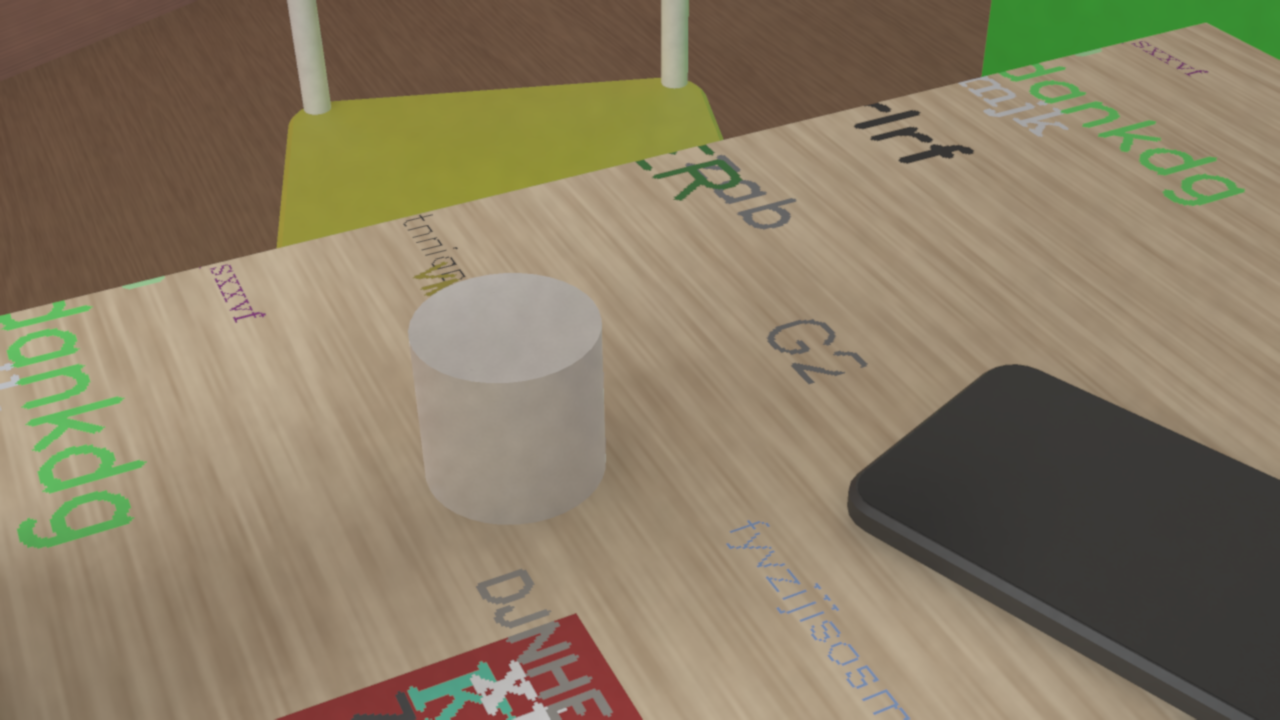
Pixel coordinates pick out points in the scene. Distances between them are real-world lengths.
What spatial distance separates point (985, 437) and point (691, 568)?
0.081m

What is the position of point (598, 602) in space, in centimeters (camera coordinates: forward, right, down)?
(33.6, -0.9, 5.4)

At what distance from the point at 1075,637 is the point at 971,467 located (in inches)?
2.11

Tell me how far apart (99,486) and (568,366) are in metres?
0.124

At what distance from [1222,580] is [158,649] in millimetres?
230

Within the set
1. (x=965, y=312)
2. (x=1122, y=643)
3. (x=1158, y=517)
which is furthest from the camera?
(x=965, y=312)

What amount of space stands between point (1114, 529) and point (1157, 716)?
0.157 ft

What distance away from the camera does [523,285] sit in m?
0.364

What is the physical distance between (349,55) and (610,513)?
255.2 cm

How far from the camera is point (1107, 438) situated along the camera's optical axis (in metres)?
0.368

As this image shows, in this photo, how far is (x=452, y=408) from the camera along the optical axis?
1.117ft

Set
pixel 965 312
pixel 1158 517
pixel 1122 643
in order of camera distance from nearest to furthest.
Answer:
pixel 1122 643 < pixel 1158 517 < pixel 965 312

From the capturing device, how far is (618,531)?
355mm

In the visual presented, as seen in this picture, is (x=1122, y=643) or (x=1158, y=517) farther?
(x=1158, y=517)

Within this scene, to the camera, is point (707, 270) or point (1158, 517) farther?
point (707, 270)

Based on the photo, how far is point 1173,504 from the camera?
34.8 cm

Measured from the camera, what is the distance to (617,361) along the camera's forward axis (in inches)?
16.12

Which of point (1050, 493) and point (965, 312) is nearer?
point (1050, 493)

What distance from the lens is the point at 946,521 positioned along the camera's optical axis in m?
0.344

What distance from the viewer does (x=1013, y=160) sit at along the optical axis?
0.498 metres

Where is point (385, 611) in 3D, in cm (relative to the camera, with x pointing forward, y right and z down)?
(33.5, -5.6, 5.5)

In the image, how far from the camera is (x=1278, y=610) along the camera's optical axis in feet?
1.052

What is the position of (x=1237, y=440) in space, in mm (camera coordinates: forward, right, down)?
(380, 150, 20)
